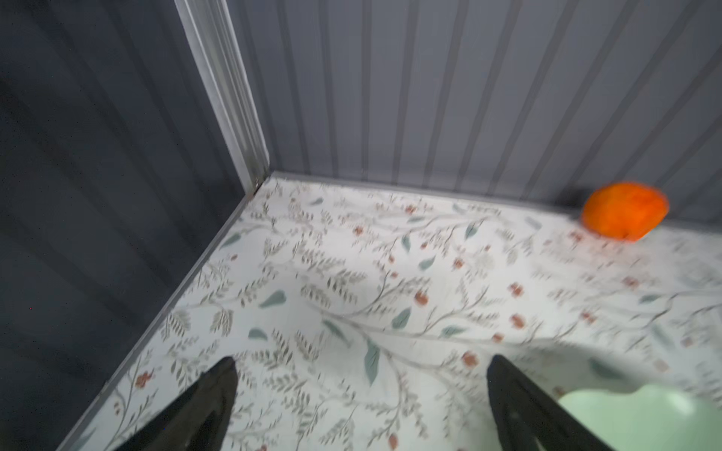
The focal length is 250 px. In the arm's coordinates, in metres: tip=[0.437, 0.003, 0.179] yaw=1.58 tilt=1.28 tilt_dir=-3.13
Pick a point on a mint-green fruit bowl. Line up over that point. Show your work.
Mint-green fruit bowl: pixel (658, 418)
Where the gripper would land: (361, 448)
Error right in the image ≈ 0.209 m
Error up in the image ≈ 0.005 m
Image right, in the arm's axes = (cos(yaw), sin(yaw)) = (cos(1.58), sin(1.58)) = (-0.009, 1.000)
Image up, in the arm's axes = (-sin(yaw), cos(yaw)) = (-1.000, -0.009)
Move = error right · image right + error up · image up = 0.209 · (-0.009, 1.000) + 0.005 · (-1.000, -0.009) = (-0.007, 0.209) m
Goal = tip + move = (0.437, 0.003) + (-0.007, 0.209) = (0.430, 0.212) m
Distance to move = √((-0.007)² + 0.209²) = 0.209 m
Lined up already (within 0.02 m)? 0.209 ≥ 0.02, so no
